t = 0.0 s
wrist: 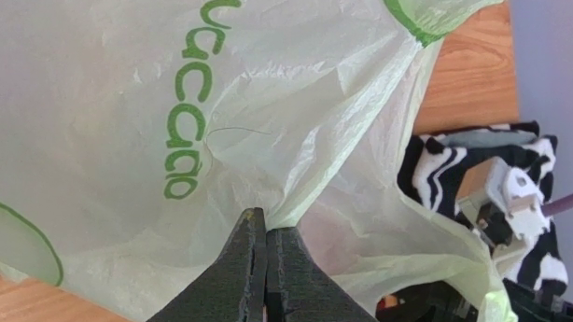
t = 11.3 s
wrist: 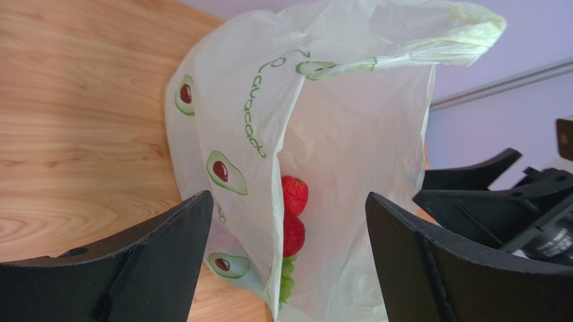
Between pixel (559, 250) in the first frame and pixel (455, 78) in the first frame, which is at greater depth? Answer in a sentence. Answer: Of pixel (559, 250) in the first frame and pixel (455, 78) in the first frame, the camera is farther from pixel (559, 250) in the first frame.
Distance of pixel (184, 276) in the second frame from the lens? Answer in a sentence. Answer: Pixel (184, 276) in the second frame sits 4.4 inches from the camera.
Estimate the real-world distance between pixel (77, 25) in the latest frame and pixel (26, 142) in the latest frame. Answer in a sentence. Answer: Pixel (77, 25) in the latest frame and pixel (26, 142) in the latest frame sit about 6.2 inches from each other.
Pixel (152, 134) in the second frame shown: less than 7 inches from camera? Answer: no
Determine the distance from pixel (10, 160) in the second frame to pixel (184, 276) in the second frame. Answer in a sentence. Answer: The actual distance between pixel (10, 160) in the second frame and pixel (184, 276) in the second frame is close to 12.4 inches.
